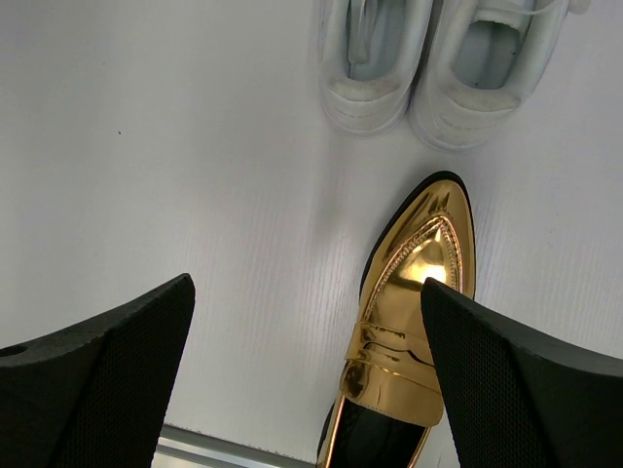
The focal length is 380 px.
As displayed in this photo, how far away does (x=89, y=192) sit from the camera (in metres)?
0.385

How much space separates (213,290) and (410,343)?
0.196m

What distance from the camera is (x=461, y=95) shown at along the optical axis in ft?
0.702

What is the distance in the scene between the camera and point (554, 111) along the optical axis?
307mm

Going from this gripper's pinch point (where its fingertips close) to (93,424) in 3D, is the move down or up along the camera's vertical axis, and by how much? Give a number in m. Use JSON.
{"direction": "down", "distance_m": 0.023}

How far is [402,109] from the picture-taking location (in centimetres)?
29.8

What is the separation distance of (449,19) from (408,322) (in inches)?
8.08

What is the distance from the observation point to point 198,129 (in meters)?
0.359

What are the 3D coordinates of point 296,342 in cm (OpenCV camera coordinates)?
(-1.6, 10.5, 36.6)

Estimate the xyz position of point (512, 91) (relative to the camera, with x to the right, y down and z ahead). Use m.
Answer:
(0.114, -0.081, 0.216)

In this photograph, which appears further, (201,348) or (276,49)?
(201,348)

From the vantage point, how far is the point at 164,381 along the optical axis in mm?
118

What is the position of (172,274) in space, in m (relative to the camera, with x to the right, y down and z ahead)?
(-0.140, 0.041, 0.380)

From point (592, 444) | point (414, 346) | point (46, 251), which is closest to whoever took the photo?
point (592, 444)

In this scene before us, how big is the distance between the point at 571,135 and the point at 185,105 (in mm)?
338

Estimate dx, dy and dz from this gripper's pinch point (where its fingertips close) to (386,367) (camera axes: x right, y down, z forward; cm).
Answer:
(5.6, 7.8, 12.3)

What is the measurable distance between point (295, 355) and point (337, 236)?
0.123 m

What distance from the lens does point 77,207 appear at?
1.277 ft

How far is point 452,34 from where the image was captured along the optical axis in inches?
9.13

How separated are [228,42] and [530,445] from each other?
0.367m

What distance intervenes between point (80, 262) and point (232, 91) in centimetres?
23.8

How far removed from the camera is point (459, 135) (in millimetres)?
252

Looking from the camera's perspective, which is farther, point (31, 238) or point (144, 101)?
point (31, 238)

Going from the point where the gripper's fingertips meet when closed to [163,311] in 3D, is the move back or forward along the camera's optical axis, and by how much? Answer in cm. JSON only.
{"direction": "back", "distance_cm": 3.3}

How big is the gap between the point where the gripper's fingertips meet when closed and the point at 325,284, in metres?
0.208

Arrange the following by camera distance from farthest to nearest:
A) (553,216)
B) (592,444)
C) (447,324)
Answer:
(553,216) → (447,324) → (592,444)

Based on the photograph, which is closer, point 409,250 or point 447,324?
point 447,324
